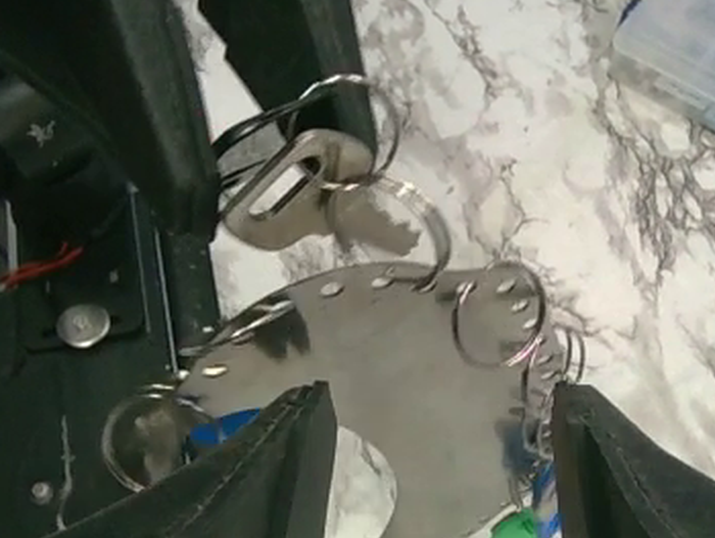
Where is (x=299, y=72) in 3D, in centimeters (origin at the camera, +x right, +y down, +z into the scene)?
(-1.0, -3.4, 14.2)

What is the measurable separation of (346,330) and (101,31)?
65 mm

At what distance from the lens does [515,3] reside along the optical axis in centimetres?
66.6

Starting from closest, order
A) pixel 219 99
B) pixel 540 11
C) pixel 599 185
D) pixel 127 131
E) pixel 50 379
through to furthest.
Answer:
pixel 127 131
pixel 50 379
pixel 599 185
pixel 219 99
pixel 540 11

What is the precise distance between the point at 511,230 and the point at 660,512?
1.557 feet

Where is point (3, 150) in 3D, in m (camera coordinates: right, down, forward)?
(-0.176, -0.059, 0.432)

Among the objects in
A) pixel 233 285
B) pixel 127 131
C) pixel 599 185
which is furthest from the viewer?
pixel 599 185

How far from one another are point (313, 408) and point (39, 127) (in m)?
0.354

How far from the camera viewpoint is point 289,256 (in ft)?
1.766

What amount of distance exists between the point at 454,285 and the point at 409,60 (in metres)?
0.510

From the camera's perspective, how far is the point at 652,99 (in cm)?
60.8

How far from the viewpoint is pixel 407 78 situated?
621mm

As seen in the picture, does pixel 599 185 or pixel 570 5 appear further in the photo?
pixel 570 5

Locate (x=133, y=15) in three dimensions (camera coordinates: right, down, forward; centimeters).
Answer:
(-3.2, -3.6, 12.2)

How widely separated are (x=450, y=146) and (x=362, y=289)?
0.451 meters

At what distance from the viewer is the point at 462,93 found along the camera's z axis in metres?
0.613

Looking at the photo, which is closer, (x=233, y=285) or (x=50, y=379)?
(x=50, y=379)

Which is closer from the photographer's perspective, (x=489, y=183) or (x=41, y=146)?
(x=41, y=146)

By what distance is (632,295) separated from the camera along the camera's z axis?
515 millimetres

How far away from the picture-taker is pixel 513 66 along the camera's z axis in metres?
0.628

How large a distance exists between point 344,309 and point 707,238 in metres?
0.461

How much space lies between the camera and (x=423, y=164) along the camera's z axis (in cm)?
57.6

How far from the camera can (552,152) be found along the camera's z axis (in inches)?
22.85
